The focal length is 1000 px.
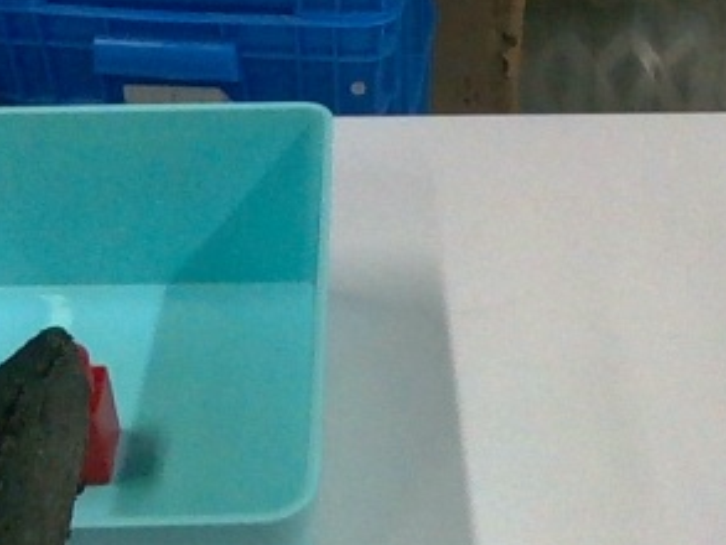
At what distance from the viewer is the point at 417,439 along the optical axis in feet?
1.416

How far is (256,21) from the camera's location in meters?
0.671

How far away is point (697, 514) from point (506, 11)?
0.767m

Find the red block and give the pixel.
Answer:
[100,417]

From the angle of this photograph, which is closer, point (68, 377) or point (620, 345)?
point (68, 377)

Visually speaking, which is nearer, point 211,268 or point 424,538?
point 424,538

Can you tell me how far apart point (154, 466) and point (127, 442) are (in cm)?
2.0

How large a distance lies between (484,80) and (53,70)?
1.760 ft

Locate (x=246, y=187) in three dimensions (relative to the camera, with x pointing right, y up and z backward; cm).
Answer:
(-5.6, 4.0, -47.5)

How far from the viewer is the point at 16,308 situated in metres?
0.496

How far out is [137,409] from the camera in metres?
0.440

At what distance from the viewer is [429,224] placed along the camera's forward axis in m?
0.558

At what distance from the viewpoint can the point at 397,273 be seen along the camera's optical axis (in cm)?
52.3

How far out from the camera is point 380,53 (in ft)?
2.226

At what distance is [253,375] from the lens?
1.493 ft

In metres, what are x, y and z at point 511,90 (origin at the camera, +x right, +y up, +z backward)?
(0.166, 0.204, -1.121)

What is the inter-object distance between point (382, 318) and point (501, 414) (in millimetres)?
82
